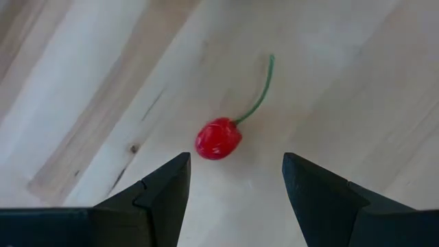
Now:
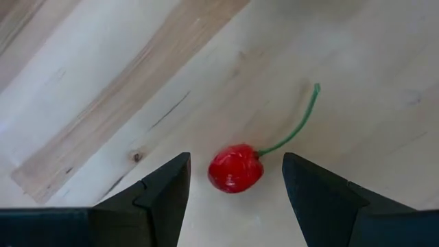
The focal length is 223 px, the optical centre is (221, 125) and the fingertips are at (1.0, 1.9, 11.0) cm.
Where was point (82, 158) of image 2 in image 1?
[87, 159]
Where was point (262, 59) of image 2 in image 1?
[223, 43]
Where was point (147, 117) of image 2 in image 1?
[136, 112]
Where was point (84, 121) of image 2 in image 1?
[82, 125]
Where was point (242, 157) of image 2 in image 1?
[219, 126]
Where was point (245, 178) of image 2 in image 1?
[226, 144]
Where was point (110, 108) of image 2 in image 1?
[103, 110]
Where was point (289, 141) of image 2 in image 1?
[258, 108]
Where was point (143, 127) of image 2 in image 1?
[133, 121]
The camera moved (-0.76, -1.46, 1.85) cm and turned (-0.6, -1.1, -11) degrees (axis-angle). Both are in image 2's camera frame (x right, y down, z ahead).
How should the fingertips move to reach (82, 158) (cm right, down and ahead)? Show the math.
Same point in image 1: (87, 159)
Lens distortion: small
Corrected for the turn = (87, 159) rotated by (0.6, 1.1, 11) degrees = (89, 131)
Shift in y = 131 - 158 = -27 px
Pixels from centre = 131 - 125 = 6 px
Depth = (focal length * move down - pixels from centre * move ahead) / shift = (223 * (-1.46) - 6 * 1.85) / (-27) = (-325.58 - 11.1) / (-27) = -336.68 / (-27) = 12.5 cm
Right of the camera = (x - centre x) * depth / focal length = (82 - 221) * 12.5 / 223 = -7.8 cm
Down from the camera = (y - centre y) * depth / focal length = (158 - 125) * 12.5 / 223 = 1.8 cm
From the fingertips = (right, down, depth) - fingertips = (-7.8, 1.8, 12.5) - (1.0, 1.9, 11.0) = (-8.8, -0.1, 1.5) cm
Between the fingers? no
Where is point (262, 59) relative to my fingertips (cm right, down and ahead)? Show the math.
Same point in image 1: (223, 43)
Lens distortion: small
Corrected for the turn = (223, 43) rotated by (0.6, 1.1, 11) degrees = (243, 43)
Shift in x = 243 - 262 = -19 px
Pixels from centre = 243 - 221 = 22 px
Depth = (focal length * move right - pixels from centre * move ahead) / shift = (223 * (-0.76) - 22 * 1.85) / (-19) = (-169.48 - 40.7) / (-19) = -210.18 / (-19) = 11.1 cm
Right of the camera = (x - centre x) * depth / focal length = (262 - 221) * 11.1 / 223 = 2.0 cm
Down from the camera = (y - centre y) * depth / focal length = (59 - 125) * 11.1 / 223 = -3.3 cm
From the fingertips = (right, down, depth) - fingertips = (2.0, -3.3, 11.1) - (1.0, 1.9, 11.0) = (1.0, -5.2, 0.1) cm
Between the fingers? no
